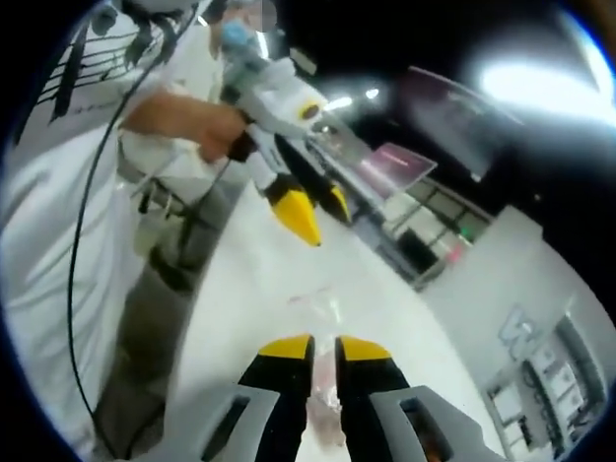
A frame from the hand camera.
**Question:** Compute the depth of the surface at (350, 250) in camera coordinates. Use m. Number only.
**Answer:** 0.51

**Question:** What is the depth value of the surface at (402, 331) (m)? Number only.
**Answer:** 0.37

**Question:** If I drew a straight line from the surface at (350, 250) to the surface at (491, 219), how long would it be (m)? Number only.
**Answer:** 3.66

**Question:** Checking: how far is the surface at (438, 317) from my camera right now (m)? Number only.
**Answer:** 2.26

